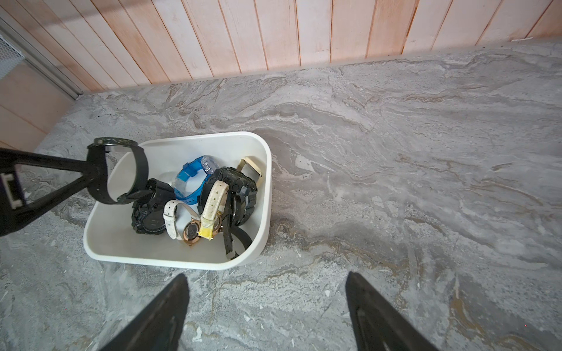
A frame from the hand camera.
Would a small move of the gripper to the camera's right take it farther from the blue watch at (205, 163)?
Yes
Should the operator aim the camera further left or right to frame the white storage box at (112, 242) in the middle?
Left
